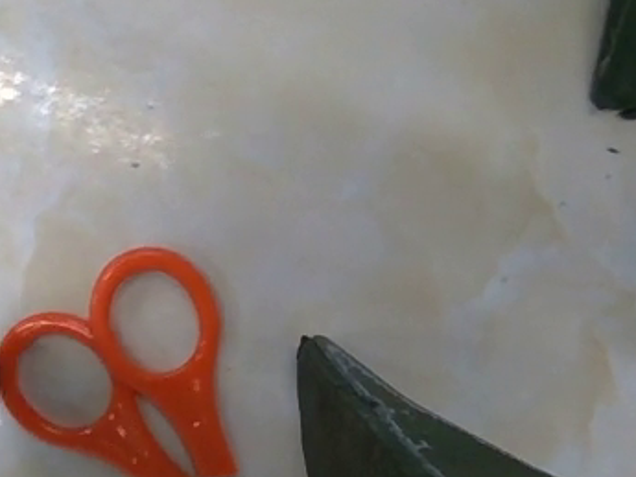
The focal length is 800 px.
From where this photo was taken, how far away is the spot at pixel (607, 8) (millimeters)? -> 157 millimeters
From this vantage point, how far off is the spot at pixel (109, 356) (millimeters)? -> 149 millimeters
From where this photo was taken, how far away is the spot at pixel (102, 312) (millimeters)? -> 148 millimeters
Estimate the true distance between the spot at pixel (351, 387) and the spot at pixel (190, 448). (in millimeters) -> 48 millimeters
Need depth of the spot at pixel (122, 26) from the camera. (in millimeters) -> 147 millimeters
